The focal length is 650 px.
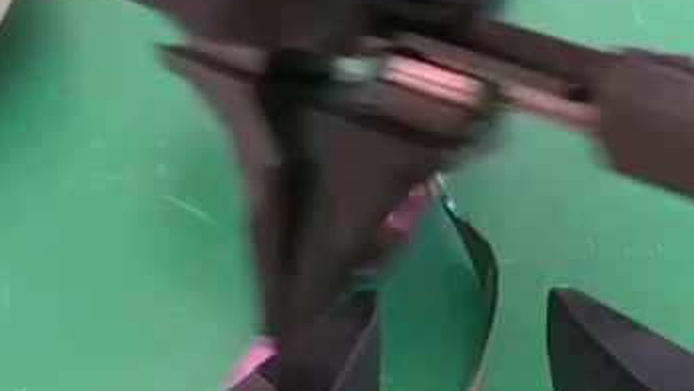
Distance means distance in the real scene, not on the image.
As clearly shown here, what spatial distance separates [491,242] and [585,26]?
11.5 cm

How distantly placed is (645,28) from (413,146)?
178 millimetres

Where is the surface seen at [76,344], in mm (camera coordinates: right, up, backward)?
(-75, -42, -187)

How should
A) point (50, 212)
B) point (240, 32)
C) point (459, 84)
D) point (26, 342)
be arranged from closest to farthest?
1. point (240, 32)
2. point (459, 84)
3. point (26, 342)
4. point (50, 212)

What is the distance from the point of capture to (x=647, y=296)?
0.188m

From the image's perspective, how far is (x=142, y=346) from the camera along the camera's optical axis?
18.6 cm

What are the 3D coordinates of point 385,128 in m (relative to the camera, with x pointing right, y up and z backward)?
(0.008, 0.014, -0.134)

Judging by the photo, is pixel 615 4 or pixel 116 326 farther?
pixel 615 4

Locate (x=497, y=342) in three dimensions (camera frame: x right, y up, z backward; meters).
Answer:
(0.044, -0.042, -0.182)

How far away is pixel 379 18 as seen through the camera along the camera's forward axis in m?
0.133

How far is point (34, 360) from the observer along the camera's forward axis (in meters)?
0.185

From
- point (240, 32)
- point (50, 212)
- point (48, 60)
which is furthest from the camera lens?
point (48, 60)

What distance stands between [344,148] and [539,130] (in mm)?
111

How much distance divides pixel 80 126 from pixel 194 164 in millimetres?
45

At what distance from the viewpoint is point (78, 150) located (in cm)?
22.9

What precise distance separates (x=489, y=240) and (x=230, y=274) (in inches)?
3.17

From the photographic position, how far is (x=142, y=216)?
212mm

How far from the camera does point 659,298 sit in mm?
187

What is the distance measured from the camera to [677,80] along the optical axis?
102 mm

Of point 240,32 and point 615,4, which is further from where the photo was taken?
point 615,4

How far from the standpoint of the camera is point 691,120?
9.8 centimetres

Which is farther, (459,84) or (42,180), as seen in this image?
(42,180)

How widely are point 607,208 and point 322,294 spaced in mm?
102
